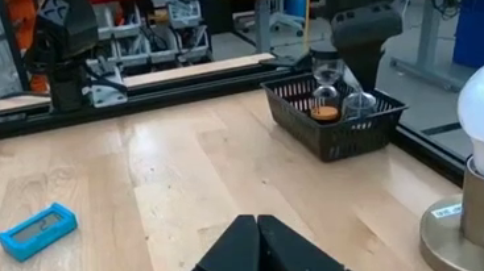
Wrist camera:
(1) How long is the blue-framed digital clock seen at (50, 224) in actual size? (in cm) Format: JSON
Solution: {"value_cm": 6}
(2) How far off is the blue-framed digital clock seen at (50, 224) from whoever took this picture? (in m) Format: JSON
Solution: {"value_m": 0.40}
